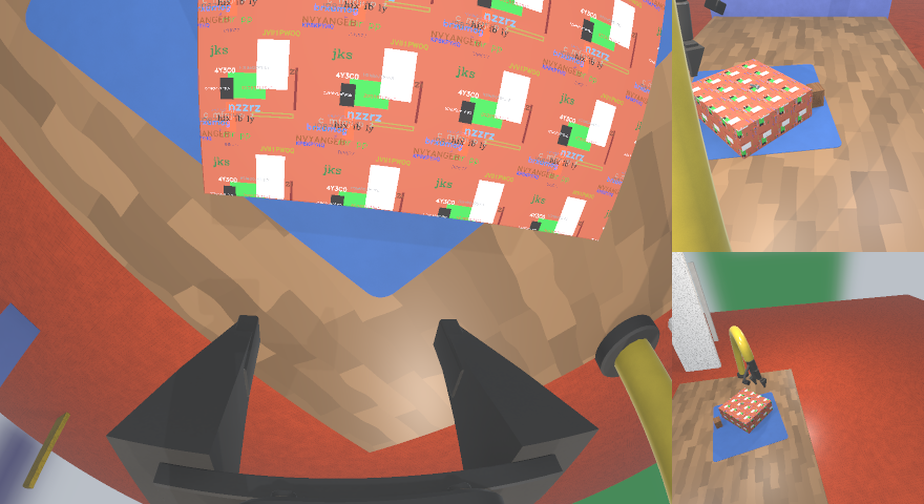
farther object (the point at (68, 277) | the box at (428, 104)): The point at (68, 277)
the point at (454, 433) camera distance: 1.701 meters
camera depth of the point at (303, 23): 0.134 meters
the point at (586, 318) z distance from camera: 0.328 meters
farther from camera (the point at (335, 71) vs the point at (312, 437)): The point at (312, 437)
